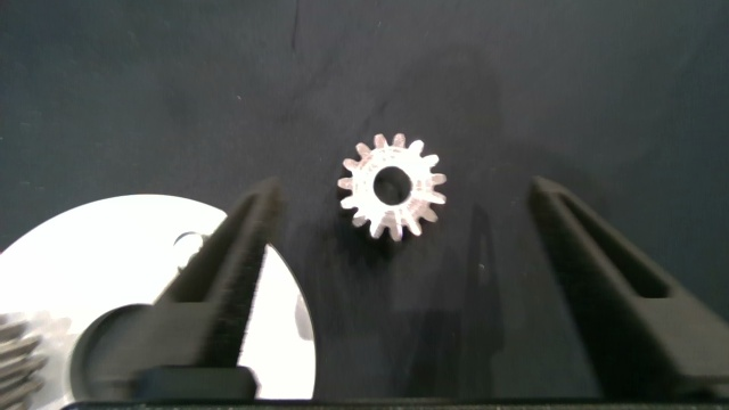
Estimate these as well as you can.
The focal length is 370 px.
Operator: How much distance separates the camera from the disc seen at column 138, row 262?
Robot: Around 146 millimetres
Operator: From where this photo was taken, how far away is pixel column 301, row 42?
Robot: Around 170 millimetres
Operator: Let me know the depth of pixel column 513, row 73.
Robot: Around 177 millimetres
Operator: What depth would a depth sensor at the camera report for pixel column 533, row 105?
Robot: Around 176 millimetres
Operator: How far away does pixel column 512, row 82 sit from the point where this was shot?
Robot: Around 176 millimetres
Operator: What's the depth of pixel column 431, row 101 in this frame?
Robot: Around 171 millimetres
